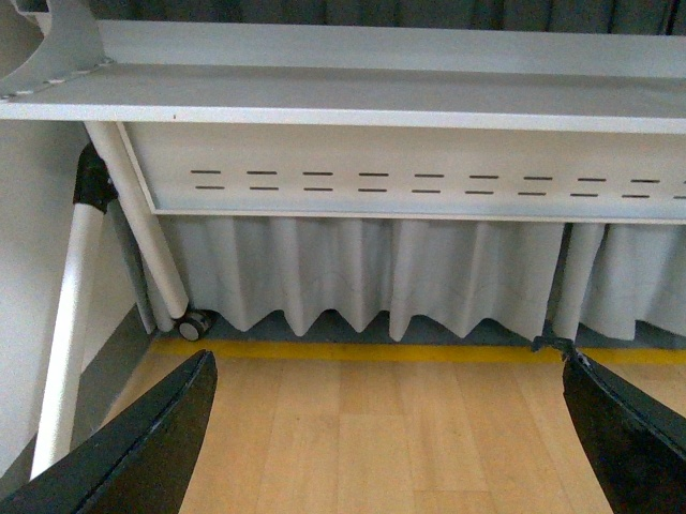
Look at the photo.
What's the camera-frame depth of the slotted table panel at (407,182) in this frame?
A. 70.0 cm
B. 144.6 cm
A
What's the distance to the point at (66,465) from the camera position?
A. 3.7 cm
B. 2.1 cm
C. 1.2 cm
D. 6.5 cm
D
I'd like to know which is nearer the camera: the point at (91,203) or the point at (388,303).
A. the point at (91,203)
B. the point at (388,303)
A
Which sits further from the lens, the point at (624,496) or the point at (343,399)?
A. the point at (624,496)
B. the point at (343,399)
B
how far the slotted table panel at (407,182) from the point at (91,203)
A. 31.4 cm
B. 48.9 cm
B
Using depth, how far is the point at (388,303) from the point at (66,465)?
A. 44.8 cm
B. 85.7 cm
B
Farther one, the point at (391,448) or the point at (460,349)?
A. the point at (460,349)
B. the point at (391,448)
A
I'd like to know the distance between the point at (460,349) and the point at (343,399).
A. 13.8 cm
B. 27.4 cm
B
